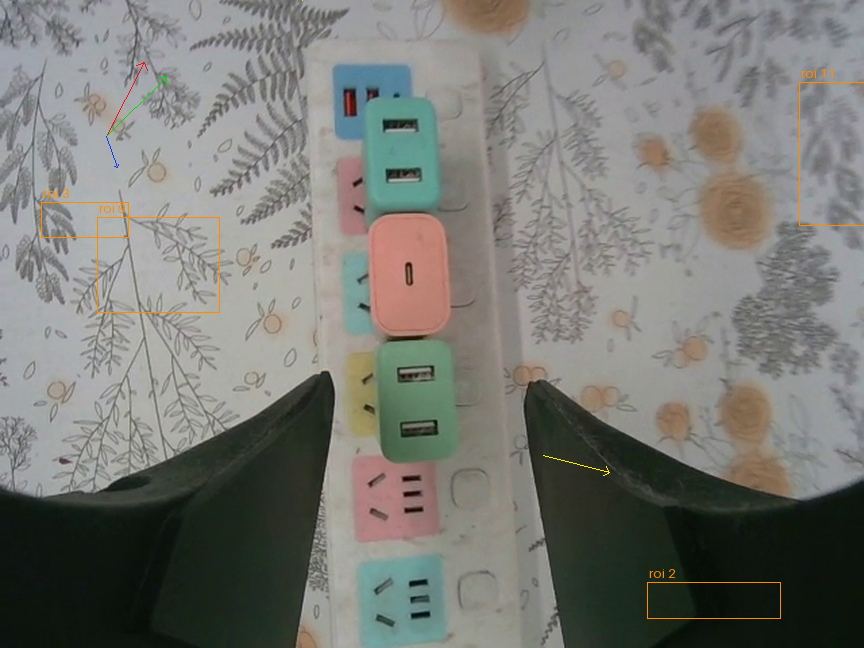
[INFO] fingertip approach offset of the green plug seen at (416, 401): 0.4 inches
